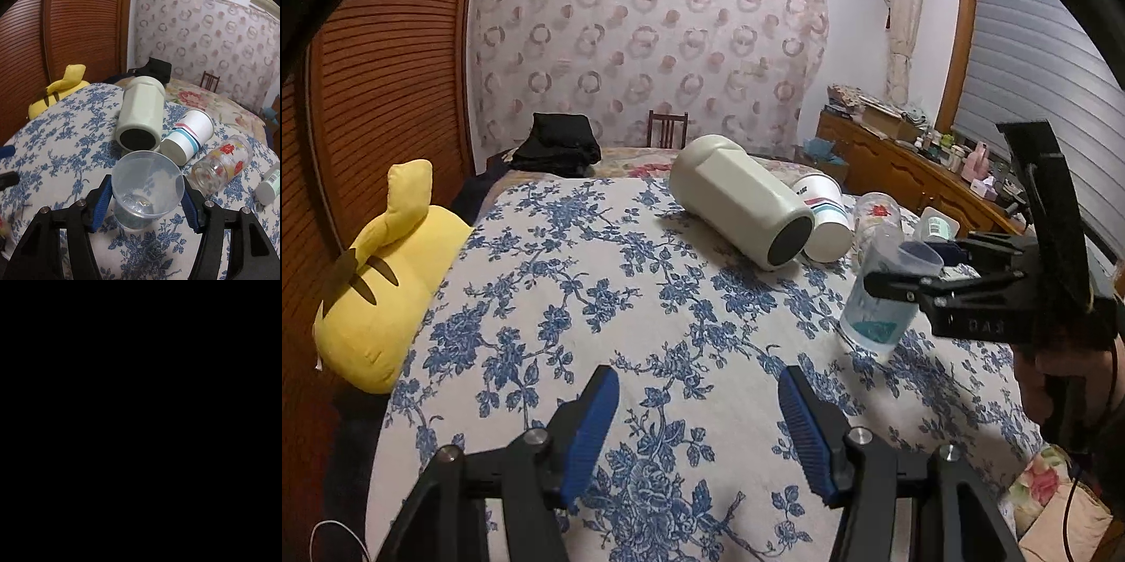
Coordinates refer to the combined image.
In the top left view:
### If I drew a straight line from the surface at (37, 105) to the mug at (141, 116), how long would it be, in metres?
around 0.599 m

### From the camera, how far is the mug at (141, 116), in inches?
around 7.1 in

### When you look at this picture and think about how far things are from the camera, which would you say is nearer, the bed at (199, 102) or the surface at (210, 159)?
the surface at (210, 159)

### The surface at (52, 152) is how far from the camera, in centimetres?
around 21.2 cm

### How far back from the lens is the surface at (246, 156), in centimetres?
around 15.5 cm

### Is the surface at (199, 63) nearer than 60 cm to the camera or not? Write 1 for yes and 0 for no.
0

